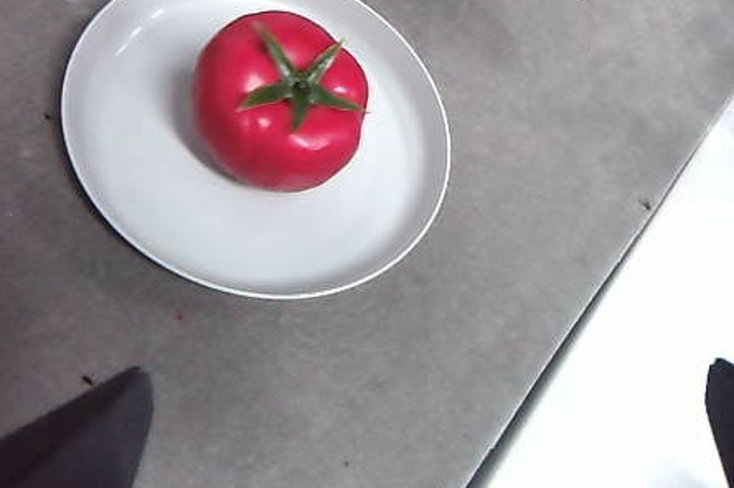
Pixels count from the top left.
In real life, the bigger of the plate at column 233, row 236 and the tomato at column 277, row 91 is the plate.
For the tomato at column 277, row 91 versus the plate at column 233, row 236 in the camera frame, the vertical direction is up.
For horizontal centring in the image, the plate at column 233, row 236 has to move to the right.
